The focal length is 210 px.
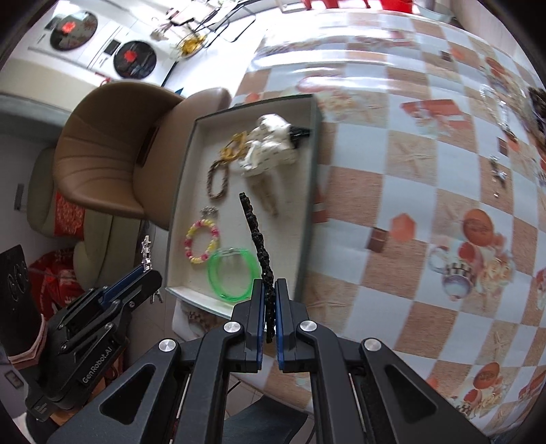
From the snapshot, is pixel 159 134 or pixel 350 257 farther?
pixel 159 134

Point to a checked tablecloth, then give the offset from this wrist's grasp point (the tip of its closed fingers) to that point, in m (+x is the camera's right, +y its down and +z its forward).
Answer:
[409,170], offset (0.161, -0.108, 0.063)

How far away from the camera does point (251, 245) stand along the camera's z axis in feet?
0.888

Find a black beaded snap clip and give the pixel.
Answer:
(258, 239)

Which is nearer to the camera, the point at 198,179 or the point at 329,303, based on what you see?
the point at 329,303

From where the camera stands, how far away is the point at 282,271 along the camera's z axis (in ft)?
0.819

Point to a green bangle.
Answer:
(230, 275)

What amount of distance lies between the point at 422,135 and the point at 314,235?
19.1 cm

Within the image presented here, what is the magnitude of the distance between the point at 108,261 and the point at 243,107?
1.307 metres

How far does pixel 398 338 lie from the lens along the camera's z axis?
18.0cm

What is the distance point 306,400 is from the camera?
0.207 m

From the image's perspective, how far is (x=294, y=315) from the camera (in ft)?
0.287

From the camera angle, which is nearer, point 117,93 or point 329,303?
point 329,303

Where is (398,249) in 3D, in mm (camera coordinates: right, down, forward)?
(141, 17, 194)

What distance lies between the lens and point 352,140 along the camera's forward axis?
0.745 feet

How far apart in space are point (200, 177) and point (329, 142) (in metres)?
0.210

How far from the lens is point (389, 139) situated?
20.5 centimetres

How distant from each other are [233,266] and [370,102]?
0.293m

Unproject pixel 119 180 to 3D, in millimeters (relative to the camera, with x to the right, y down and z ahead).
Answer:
(-594, -213, 672)

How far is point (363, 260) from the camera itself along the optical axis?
21.1 centimetres
